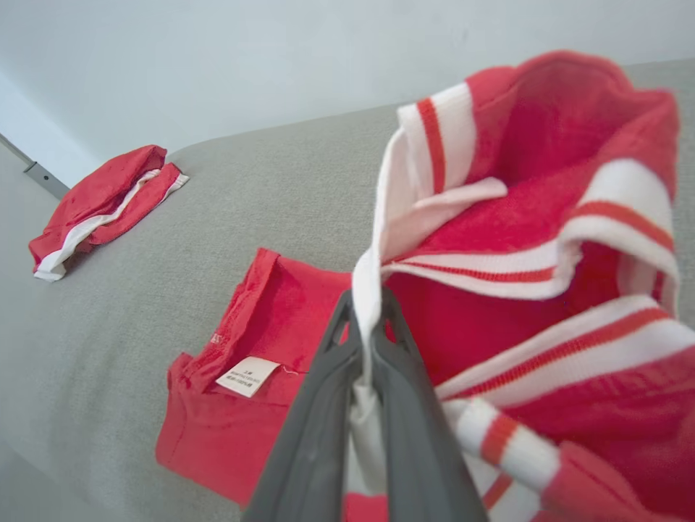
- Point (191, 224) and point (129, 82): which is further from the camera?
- It would be point (129, 82).
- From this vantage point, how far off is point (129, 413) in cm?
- It's about 30.1 cm away.
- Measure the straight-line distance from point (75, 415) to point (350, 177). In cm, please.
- Somewhere around 34.6 cm.
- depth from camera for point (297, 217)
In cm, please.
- Roughly 34.4 cm.
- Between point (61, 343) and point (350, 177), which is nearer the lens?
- Point (350, 177) is closer.
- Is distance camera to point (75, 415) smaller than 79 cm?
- Yep
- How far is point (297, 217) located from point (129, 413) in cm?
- approx 22.3 cm
